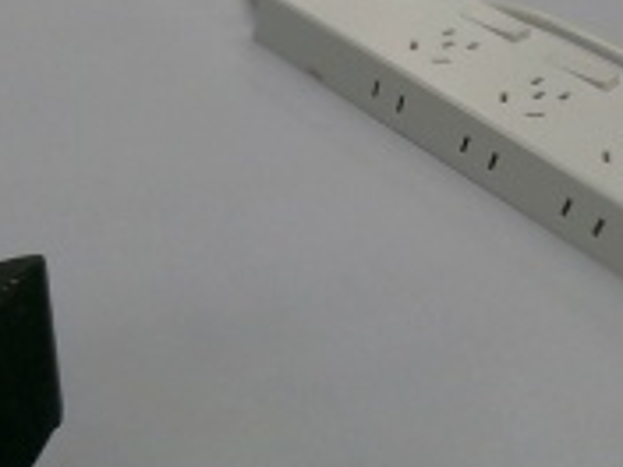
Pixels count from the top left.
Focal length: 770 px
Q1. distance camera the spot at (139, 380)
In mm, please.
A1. roughly 198 mm

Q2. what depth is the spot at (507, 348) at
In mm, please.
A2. roughly 226 mm

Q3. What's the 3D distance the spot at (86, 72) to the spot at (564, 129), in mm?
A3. roughly 183 mm

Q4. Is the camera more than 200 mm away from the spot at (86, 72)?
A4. yes

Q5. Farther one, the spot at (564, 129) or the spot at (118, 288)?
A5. the spot at (564, 129)

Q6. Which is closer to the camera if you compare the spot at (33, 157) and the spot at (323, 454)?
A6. the spot at (323, 454)

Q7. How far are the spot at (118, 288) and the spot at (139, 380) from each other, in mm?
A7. roughly 33 mm

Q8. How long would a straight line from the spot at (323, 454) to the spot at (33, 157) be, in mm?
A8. roughly 143 mm

